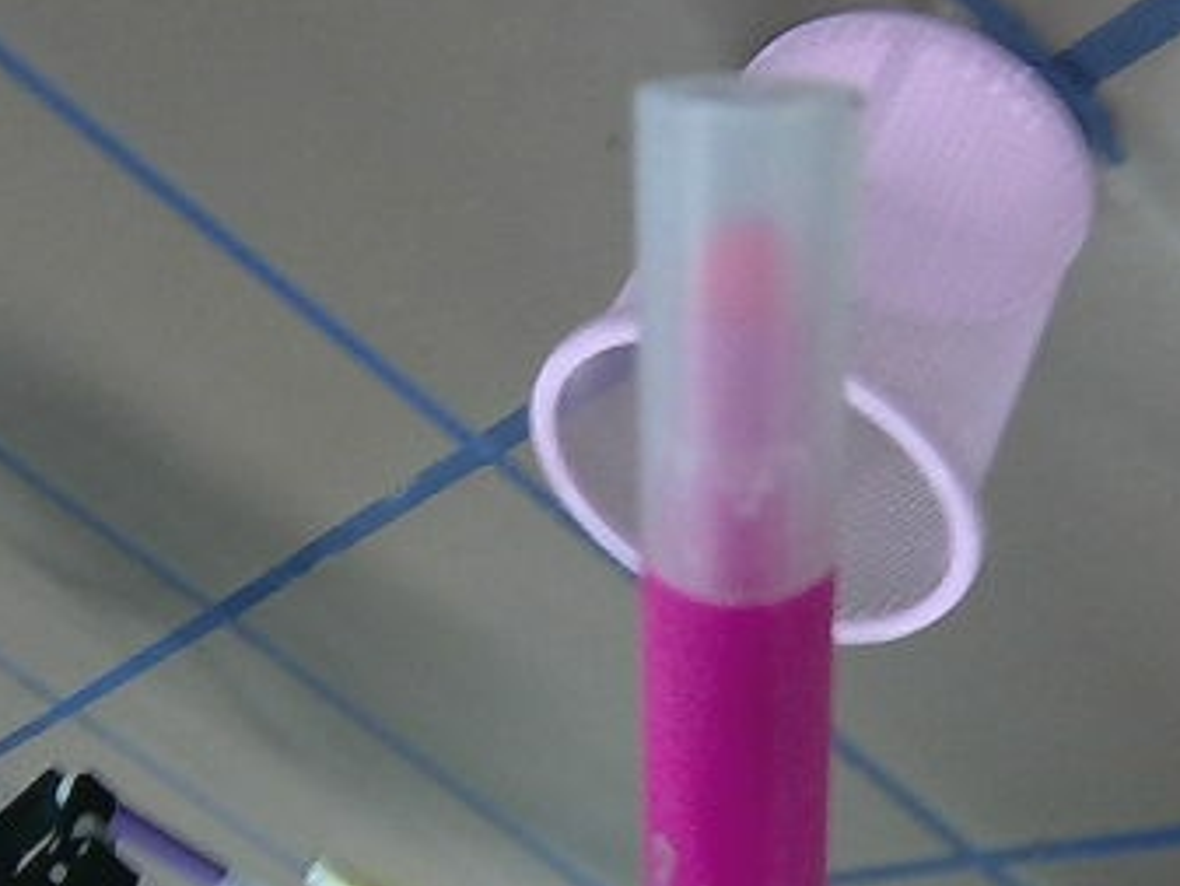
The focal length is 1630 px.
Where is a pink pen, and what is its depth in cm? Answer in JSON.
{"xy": [740, 159], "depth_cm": 11.4}
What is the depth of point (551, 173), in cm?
40.7
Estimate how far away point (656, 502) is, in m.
0.13
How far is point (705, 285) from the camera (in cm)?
11.8
